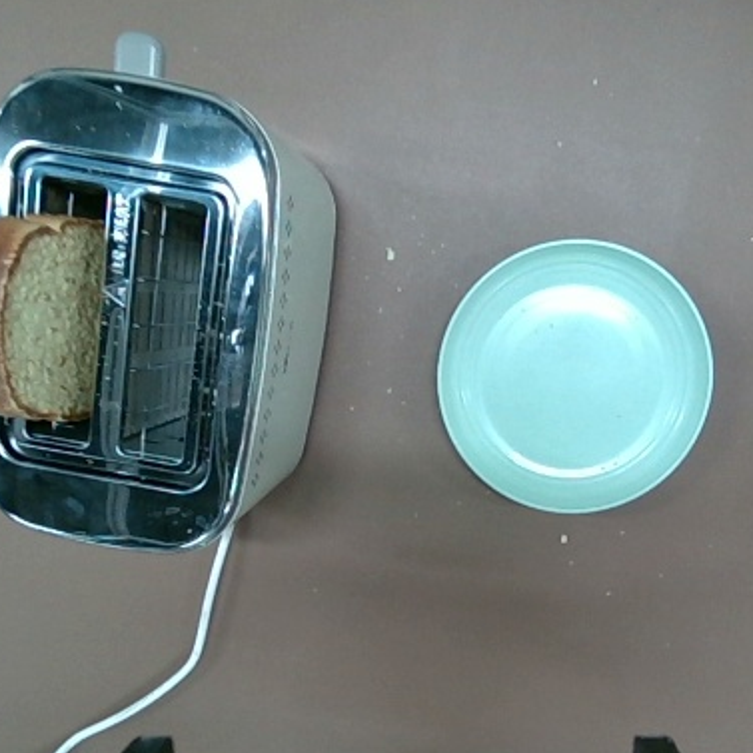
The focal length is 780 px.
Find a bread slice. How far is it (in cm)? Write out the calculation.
Pixel: (38, 266)
Endpoints: (27, 419), (41, 215)
Span in the image = sqrt((41 - 27)**2 + (419 - 215)**2) = 204 px
Physical span ~ 10.0 cm
Depth = focal length * physical span / span in the image = 780 * 10.0 / 204 = 38.2 cm
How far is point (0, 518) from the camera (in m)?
0.619
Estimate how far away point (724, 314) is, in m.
0.570
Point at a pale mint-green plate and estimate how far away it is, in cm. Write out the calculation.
Pixel: (576, 350)
Endpoints: (438, 376), (712, 376)
Span in the image = 712 - 438 = 274 px
Physical span ~ 19.8 cm
Depth = focal length * physical span / span in the image = 780 * 19.8 / 274 = 56.4 cm
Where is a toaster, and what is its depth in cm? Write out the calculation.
Pixel: (216, 216)
Endpoints: (134, 548), (167, 82)
Span in the image = sqrt((167 - 134)**2 + (548 - 82)**2) = 467 px
Physical span ~ 24.2 cm
Depth = focal length * physical span / span in the image = 780 * 24.2 / 467 = 40.4 cm
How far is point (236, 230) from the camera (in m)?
0.392
